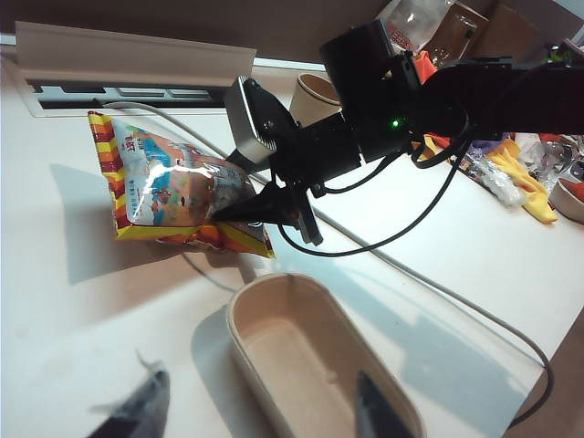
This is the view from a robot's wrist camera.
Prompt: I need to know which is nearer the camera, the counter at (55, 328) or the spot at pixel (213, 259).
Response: counter at (55, 328)

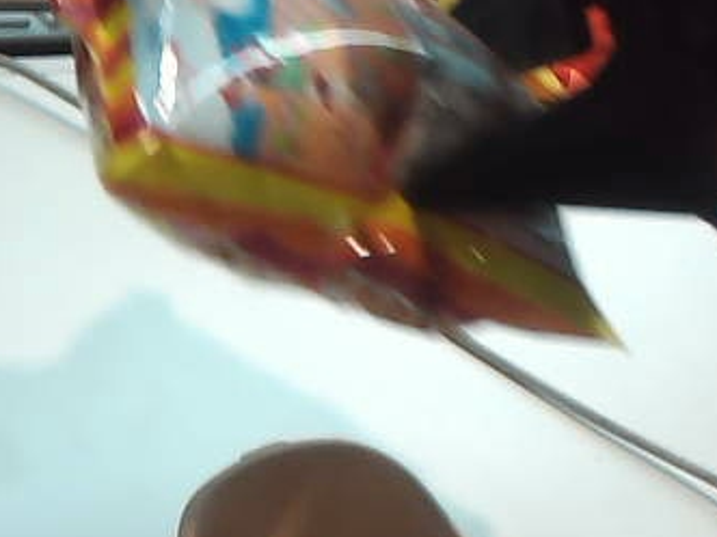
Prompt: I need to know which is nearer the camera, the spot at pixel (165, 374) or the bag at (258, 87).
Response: bag at (258, 87)

